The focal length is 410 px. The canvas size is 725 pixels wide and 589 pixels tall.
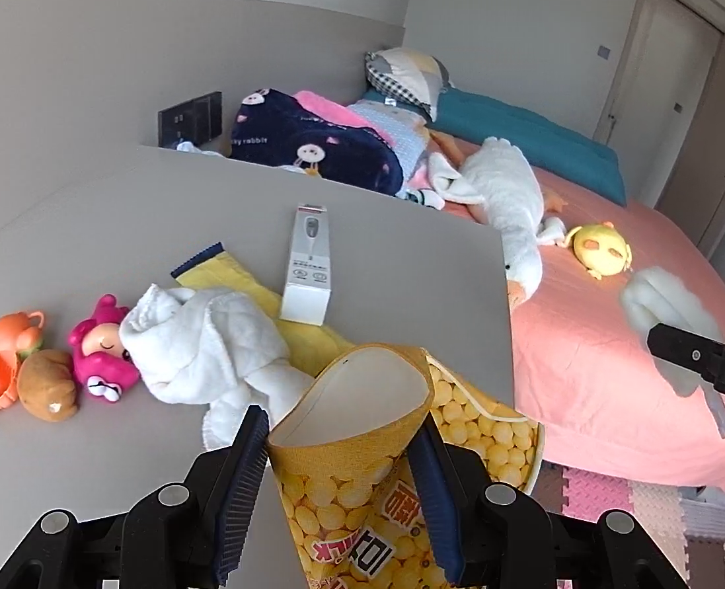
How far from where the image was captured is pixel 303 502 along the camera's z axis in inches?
3.72

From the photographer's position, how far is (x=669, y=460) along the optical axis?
93.1cm

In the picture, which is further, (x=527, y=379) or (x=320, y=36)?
(x=320, y=36)

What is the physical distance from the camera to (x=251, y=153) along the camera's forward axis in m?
0.645

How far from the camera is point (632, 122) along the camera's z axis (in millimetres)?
3269

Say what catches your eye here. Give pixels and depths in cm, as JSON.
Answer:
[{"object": "orange toy", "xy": [0, 368], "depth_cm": 16.4}, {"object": "white cloth", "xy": [205, 348], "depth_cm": 17.8}, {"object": "pink toy", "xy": [103, 348], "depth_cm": 18.3}, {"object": "potato-like toy", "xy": [47, 391], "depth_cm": 15.9}, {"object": "white box", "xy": [308, 269], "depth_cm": 25.3}, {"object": "yellow snack bag", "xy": [371, 500], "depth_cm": 9.9}]

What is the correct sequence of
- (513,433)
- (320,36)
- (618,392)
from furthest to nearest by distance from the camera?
1. (320,36)
2. (618,392)
3. (513,433)

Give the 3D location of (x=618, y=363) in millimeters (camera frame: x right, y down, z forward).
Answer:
(624, 154, 838)

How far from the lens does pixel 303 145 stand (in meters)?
0.629

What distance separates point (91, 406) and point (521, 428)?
21.9cm

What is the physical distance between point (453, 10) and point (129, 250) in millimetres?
2892

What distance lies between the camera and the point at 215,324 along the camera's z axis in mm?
186

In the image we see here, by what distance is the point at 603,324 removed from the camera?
2.897ft

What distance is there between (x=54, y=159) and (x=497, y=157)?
1140mm

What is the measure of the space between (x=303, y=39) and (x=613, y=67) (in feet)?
8.550

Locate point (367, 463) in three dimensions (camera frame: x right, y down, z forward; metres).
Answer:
(0.001, 0.041, 0.094)

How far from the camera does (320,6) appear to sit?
3.125 ft

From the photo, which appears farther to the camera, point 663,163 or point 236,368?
point 663,163
